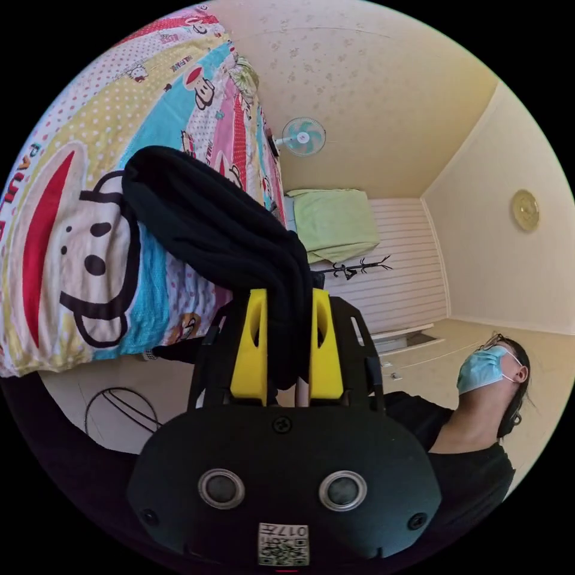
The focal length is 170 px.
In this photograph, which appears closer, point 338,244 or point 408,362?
point 408,362

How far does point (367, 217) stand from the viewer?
8.214 feet

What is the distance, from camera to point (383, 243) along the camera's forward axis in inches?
108.68

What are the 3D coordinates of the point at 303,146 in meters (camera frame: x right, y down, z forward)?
(0.127, -1.469, 1.318)

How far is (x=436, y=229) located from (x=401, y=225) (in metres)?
0.791

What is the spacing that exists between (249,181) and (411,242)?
3.197m

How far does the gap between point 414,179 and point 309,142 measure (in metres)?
2.179

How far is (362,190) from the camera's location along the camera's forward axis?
8.419 feet

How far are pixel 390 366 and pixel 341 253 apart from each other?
185.5 cm

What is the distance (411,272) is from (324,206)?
198.4 cm

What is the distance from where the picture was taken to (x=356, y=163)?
76.30 inches

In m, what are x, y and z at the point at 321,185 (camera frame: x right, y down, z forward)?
(0.520, -1.793, 2.465)

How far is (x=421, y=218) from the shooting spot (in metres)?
2.596

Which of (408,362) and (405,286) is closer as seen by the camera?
(408,362)

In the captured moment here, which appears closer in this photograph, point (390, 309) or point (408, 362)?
point (408, 362)

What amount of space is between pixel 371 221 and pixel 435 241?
155.0 cm

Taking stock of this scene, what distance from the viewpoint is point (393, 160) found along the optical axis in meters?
1.741

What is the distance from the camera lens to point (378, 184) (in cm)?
236.1

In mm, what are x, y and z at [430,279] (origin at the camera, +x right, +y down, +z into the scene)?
(2681, -264, 2595)

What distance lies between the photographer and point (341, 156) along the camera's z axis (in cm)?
182.3

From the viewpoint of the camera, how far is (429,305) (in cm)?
259.7
